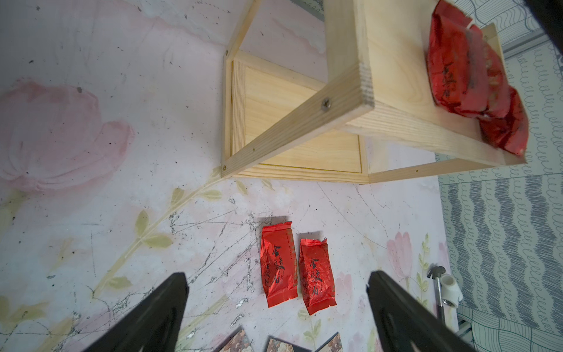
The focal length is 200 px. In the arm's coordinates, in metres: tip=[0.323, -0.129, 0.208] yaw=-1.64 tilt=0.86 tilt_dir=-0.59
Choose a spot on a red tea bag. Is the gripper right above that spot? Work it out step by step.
Red tea bag: at (317, 279)
Spot straight below the gripper: (204, 247)
Error right in the picture: about 0.166 m
Error up in the picture: about -0.050 m
Picture right, in the arm's axes = (cos(yaw), sin(yaw)) = (cos(-1.64), sin(-1.64)) = (-0.069, -0.998)
Picture up, in the arm's axes = (-sin(yaw), cos(yaw)) = (0.998, -0.069)
Move = error right * picture right + error up * picture up = 0.166 * (-0.069, -0.998) + (-0.050) * (0.998, -0.069) = (-0.061, -0.162) m
Goal = tip + move = (0.323, -0.129) + (-0.061, -0.162) = (0.262, -0.291) m
Distance to move = sqrt((-0.061)^2 + (-0.162)^2) = 0.173 m
Lined up (within 0.02 m)? 0.173 >= 0.02, so no
